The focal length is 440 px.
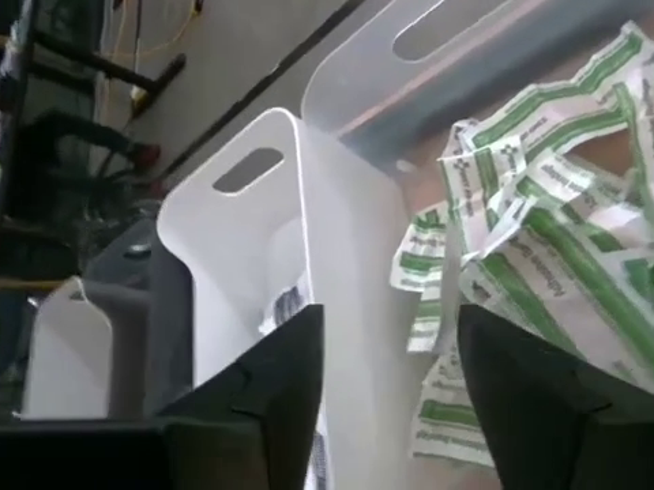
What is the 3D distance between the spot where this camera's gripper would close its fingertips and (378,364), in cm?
6.8

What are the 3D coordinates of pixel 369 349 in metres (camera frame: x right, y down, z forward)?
(0.017, 0.040, 0.171)

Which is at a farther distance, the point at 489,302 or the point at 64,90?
the point at 64,90

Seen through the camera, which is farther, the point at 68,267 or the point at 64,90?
the point at 64,90

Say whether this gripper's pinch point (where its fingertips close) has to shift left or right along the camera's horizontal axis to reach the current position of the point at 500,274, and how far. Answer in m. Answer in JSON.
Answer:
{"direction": "right", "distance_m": 0.037}

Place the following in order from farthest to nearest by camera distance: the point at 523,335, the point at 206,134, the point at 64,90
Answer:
the point at 64,90 > the point at 206,134 > the point at 523,335

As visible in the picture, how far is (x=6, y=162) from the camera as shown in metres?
1.977

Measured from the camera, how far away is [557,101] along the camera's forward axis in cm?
16.8

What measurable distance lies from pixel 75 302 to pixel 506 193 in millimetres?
443

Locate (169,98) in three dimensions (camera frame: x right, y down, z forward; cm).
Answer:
(-100.3, -94.0, 287.8)

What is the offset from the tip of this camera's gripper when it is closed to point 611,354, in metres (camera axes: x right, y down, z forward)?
(0.064, 0.013, 0.012)

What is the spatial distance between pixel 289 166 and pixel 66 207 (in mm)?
2773

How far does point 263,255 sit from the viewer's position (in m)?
0.315

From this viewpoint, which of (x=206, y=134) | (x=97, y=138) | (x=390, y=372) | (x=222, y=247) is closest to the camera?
(x=390, y=372)

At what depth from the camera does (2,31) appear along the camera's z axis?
10.508 ft

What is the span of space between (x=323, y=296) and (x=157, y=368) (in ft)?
0.469

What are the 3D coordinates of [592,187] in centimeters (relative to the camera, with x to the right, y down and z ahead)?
(9.0, -2.0, 14.3)

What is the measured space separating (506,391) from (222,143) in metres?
2.287

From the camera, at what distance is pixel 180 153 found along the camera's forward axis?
260.0cm

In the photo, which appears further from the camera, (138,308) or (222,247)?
(138,308)

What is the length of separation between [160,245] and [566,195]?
230 millimetres

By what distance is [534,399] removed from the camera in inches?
2.66

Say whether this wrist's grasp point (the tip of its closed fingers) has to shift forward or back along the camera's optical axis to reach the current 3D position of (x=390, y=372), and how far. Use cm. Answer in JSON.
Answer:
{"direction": "forward", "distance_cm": 6.3}

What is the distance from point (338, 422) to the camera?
15.0 cm

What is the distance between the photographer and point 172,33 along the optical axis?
3041 millimetres

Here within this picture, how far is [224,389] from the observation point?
66 mm
